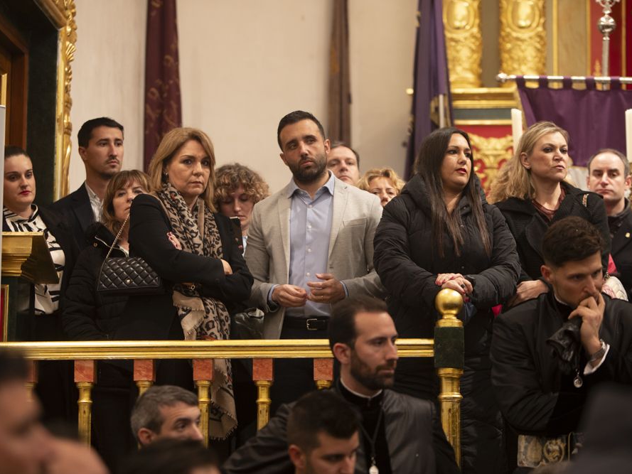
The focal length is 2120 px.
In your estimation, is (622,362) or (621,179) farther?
(621,179)

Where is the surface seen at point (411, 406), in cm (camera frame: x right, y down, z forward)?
(36, 63, 790)

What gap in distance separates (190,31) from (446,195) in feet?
33.3

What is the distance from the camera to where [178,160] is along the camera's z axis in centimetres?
972

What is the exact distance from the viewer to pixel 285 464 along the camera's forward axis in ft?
24.2

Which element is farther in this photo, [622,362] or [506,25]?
[506,25]

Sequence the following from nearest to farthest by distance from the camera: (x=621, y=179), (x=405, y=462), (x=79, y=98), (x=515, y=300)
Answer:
1. (x=405, y=462)
2. (x=515, y=300)
3. (x=621, y=179)
4. (x=79, y=98)

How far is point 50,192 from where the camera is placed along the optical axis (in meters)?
13.2

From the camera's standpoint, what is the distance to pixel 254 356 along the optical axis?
8.41 meters

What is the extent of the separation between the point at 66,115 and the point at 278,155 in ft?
19.1

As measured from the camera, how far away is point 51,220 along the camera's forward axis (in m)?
10.7

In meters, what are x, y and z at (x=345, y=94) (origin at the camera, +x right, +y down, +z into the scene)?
(0.27, -1.31, 19.41)

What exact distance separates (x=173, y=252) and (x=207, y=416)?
864 millimetres

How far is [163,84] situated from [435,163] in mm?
9288

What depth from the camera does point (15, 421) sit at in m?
3.31

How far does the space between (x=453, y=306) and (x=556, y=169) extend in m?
2.17

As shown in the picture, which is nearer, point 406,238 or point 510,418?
point 510,418

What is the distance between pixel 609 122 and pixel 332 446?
9.03m

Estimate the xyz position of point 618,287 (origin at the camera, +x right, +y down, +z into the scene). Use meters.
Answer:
(1.39, 0.23, 9.75)

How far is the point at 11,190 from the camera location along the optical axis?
1044cm

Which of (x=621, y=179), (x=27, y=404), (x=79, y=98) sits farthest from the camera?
(x=79, y=98)

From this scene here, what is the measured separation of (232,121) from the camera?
19393 millimetres

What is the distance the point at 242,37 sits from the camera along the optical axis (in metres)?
19.7
